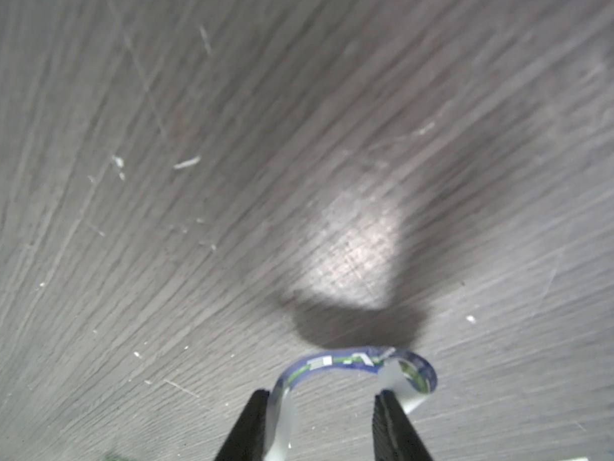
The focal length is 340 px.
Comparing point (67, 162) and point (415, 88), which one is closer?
point (415, 88)

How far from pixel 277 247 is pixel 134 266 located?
0.047 metres

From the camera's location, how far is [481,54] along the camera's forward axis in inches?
1.90

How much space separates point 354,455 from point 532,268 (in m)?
0.127

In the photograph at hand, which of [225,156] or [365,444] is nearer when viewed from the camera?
[225,156]

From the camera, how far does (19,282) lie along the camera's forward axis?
12.4 cm

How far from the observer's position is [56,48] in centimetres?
6.5

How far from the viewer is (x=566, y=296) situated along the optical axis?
0.241 feet

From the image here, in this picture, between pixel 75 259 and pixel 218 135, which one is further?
pixel 75 259

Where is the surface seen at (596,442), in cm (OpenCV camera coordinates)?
(9.6, 6.5, 10.8)

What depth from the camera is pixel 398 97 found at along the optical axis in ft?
0.182

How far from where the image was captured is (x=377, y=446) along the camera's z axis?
0.320 feet

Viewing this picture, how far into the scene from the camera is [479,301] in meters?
0.081

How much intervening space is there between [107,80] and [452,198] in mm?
71

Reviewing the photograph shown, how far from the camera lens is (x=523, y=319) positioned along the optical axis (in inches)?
3.21

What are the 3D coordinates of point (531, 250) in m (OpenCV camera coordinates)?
(0.048, 0.004, 0.068)

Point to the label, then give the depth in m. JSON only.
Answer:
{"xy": [349, 360], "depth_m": 0.105}

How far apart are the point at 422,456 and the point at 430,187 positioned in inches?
2.13
